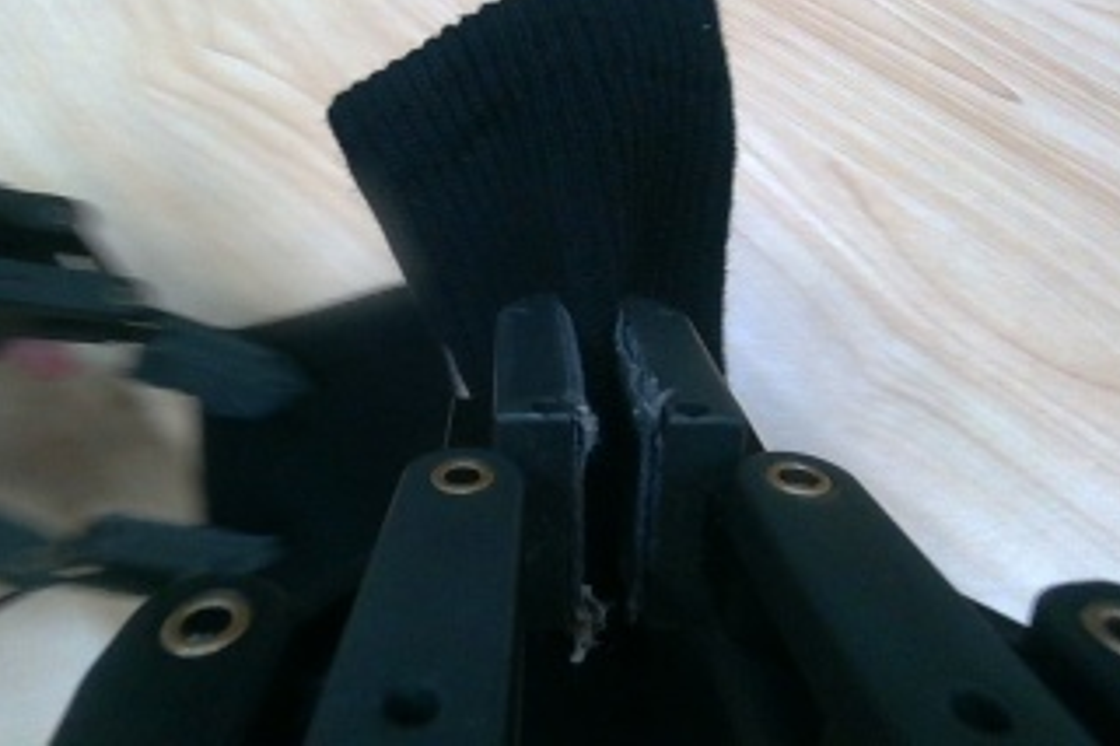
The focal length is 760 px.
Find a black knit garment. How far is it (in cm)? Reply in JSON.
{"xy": [533, 141], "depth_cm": 9.8}
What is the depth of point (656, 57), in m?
0.10
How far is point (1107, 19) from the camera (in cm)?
24.2
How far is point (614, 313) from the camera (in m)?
0.10
